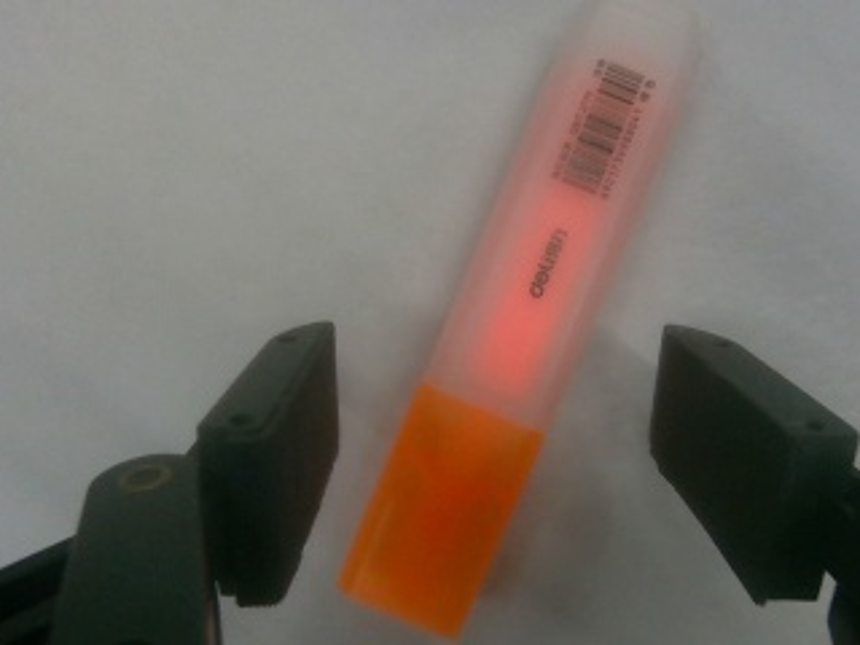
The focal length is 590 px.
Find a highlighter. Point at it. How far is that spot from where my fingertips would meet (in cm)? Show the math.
Where the fingertips would meet: pixel (488, 356), depth ≈ 11.2 cm
Highlighter: pixel (571, 194), depth ≈ 10.3 cm
Forward = object depth − fingertip depth = 10.3 − 11.2 = -0.9 cm
Right of the fingertips ≈ 1.4 cm
Down from the fingertips ≈ -2.9 cm
Total distance = √(forward² + right² + down²) = √((-0.9)² + 1.4² + (-2.9)²) = 3.3 cm
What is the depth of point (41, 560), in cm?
6.0
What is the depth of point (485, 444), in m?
0.103
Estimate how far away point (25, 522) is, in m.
0.120
